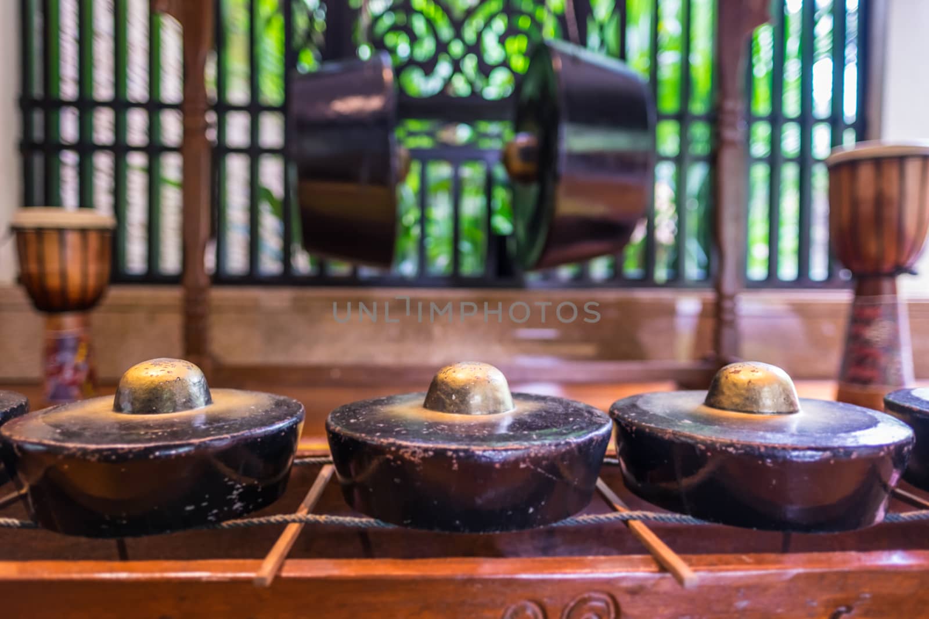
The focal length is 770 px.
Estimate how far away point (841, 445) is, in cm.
52.6
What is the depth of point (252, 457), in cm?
55.2
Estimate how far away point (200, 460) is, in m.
0.526
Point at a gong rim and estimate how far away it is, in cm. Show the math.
Position in the image: (763, 427)
Edge pixels: (609, 413), (910, 435)
Span in the image = sqrt((910 - 609)^2 + (435 - 413)^2) = 302 px
Real span ≈ 22.3 cm
Depth = focal length * real span / span in the image = 770 * 22.3 / 302 = 56.9 cm
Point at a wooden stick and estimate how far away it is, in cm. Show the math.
Position in the image: (292, 531)
Edge pixels: (258, 586), (331, 465)
Span in the image = sqrt((331 - 258)^2 + (586 - 465)^2) = 141 px
Real span ≈ 9.8 cm
Depth = focal length * real span / span in the image = 770 * 9.8 / 141 = 53.5 cm
